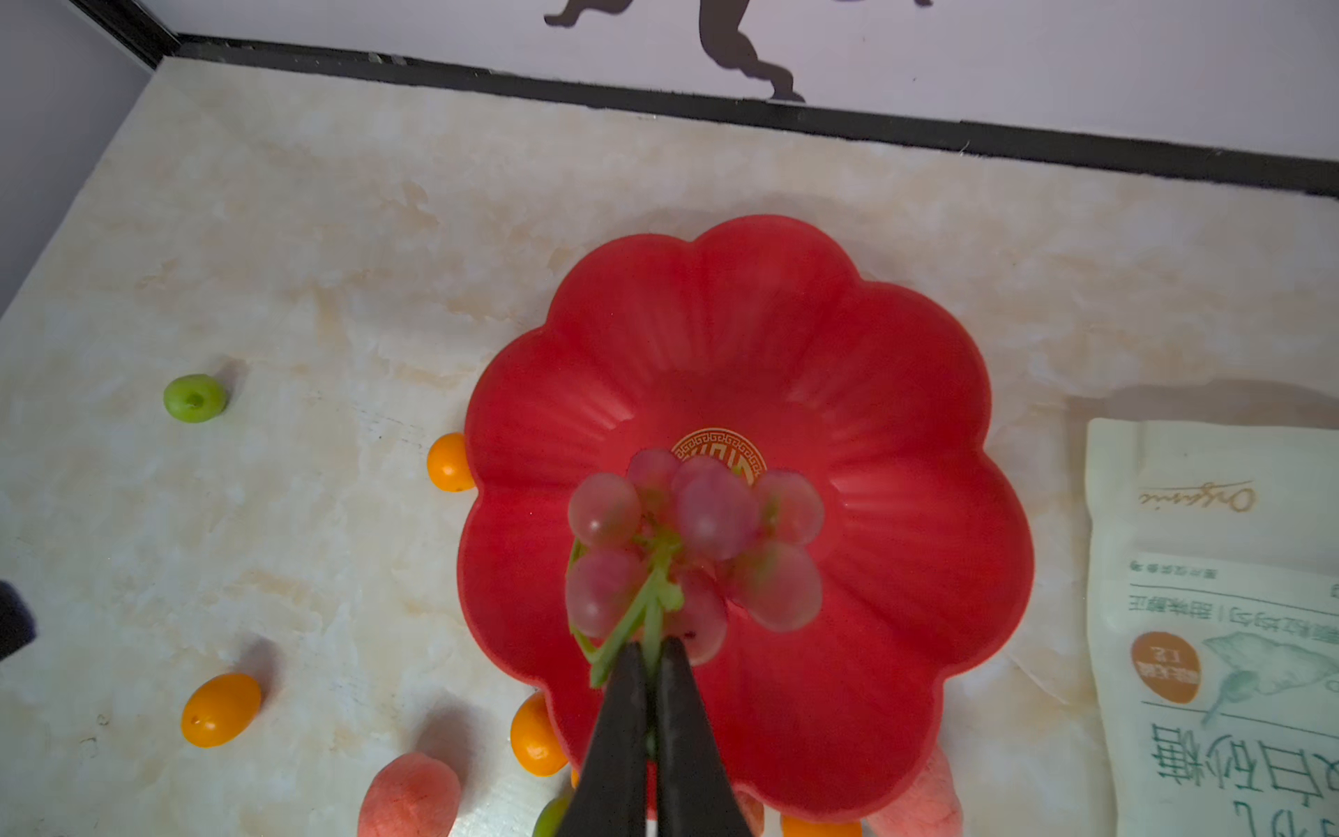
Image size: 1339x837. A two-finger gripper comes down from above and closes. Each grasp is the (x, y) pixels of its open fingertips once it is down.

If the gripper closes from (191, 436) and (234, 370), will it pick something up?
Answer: Yes

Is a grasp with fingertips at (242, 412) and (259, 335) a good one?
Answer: No

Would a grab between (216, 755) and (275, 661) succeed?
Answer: Yes

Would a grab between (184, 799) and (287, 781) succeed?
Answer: No

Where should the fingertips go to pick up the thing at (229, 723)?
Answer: [[212, 780], [264, 629]]

